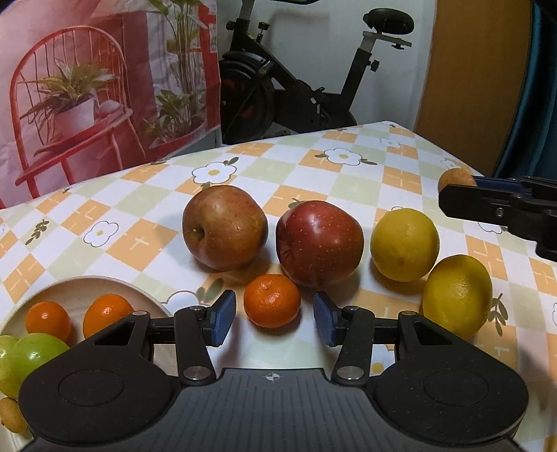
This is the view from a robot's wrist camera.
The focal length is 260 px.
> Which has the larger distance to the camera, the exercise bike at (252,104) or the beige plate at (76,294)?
The exercise bike.
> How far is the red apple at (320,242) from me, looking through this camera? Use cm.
15.5 cm.
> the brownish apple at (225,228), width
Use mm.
61 mm.
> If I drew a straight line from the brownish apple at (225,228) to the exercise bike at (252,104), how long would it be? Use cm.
118.1 cm.
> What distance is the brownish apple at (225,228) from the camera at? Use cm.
17.0 cm.
